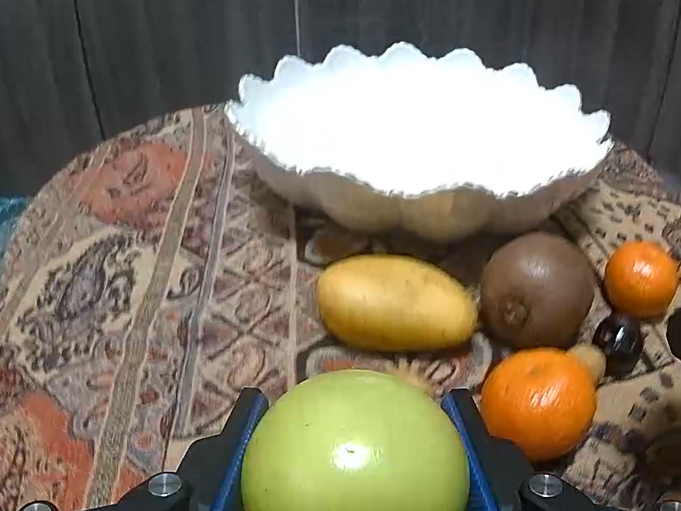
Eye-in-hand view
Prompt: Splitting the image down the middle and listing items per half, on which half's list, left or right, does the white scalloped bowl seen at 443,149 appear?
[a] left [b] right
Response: [b]

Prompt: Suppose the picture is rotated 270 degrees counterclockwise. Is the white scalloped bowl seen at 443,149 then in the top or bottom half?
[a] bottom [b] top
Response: [a]

